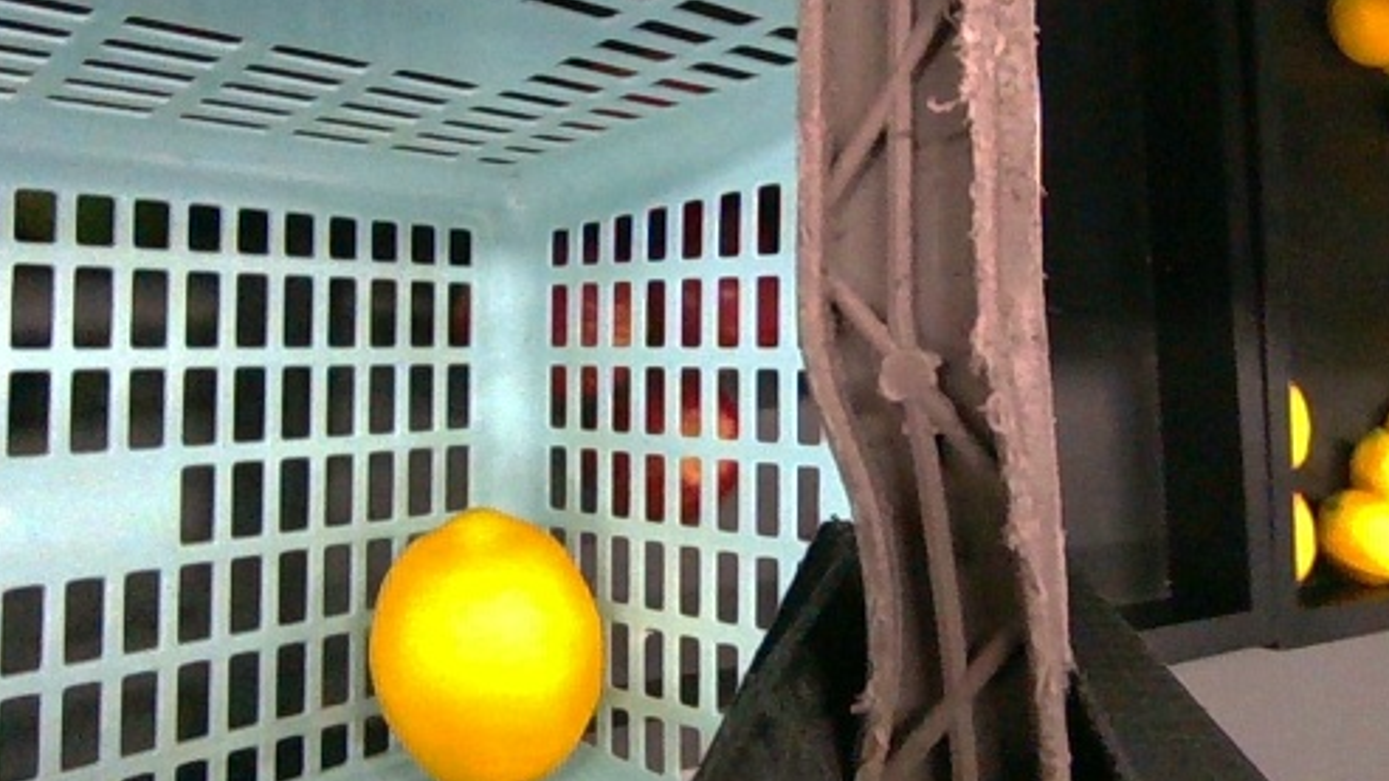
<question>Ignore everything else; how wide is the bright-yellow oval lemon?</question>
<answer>6.7 cm</answer>
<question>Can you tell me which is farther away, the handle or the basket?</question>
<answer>The basket, I'd say.</answer>
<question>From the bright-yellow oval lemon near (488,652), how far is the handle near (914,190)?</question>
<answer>I get 27.3 cm.</answer>
